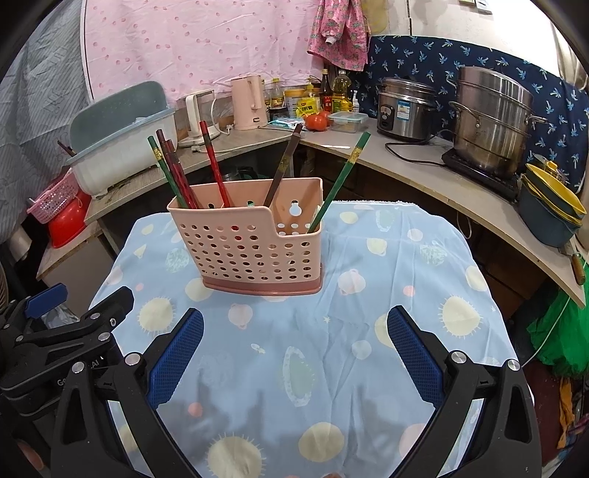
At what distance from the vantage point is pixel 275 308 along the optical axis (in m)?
0.305

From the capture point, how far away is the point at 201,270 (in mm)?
321

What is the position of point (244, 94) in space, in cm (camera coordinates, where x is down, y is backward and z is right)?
(-62.9, -76.7, -21.1)

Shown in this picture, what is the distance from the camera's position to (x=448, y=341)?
0.233 m

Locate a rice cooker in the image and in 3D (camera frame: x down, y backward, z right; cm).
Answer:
(405, 110), at (-52.3, -68.1, 41.3)

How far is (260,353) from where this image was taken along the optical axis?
25.6 centimetres

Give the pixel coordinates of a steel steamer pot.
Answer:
(489, 121)

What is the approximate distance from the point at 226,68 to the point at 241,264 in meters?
0.986

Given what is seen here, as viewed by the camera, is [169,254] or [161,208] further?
[161,208]

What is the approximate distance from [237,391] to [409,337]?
0.222 metres

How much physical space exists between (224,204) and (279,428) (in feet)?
0.913

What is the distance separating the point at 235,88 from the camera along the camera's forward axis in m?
0.759

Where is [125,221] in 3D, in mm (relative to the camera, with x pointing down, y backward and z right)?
(-90, -622, -589)

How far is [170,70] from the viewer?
605 millimetres

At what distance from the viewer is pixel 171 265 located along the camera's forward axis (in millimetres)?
378

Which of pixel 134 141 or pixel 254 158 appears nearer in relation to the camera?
pixel 134 141

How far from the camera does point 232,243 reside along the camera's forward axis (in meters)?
0.265

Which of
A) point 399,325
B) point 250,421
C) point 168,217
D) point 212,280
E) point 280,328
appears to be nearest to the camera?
point 399,325

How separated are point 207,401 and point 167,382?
20.4 cm
